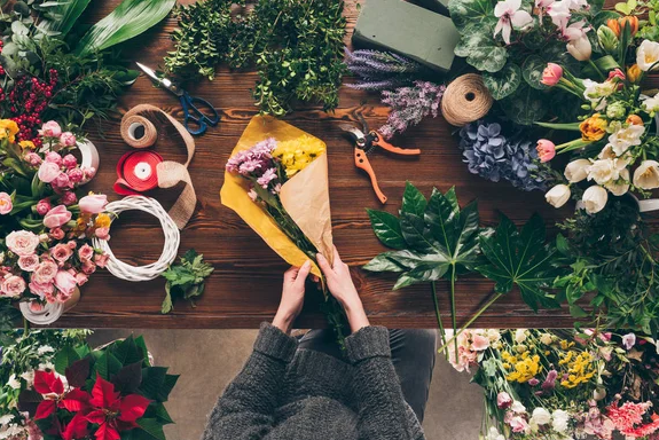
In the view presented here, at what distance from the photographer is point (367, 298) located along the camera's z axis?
4.95 feet

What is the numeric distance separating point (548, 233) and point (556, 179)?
0.70 feet

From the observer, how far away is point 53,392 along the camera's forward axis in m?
1.32

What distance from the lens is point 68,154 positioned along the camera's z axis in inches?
54.2

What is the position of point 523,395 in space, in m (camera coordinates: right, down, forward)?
(0.70, 0.64, 1.70)

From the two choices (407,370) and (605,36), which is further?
(407,370)

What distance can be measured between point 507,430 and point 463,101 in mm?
1144

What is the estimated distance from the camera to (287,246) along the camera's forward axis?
140 cm

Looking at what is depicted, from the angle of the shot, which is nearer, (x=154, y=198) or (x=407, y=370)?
(x=154, y=198)

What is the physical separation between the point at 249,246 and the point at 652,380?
144 centimetres

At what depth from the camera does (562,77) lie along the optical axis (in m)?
1.24

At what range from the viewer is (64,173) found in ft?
4.06

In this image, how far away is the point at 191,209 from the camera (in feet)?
4.89

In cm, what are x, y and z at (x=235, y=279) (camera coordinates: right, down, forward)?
(-30, 19, 151)

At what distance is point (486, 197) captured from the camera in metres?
1.51

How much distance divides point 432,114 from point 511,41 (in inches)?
11.7

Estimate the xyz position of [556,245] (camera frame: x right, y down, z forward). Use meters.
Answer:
(0.66, 0.07, 1.36)

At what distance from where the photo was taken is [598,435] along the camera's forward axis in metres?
1.67

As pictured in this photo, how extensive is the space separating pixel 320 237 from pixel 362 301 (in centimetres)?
27

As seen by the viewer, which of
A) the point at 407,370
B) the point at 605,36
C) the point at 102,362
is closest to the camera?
the point at 605,36

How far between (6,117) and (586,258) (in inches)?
69.3

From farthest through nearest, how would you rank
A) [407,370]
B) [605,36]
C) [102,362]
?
[407,370] > [102,362] > [605,36]
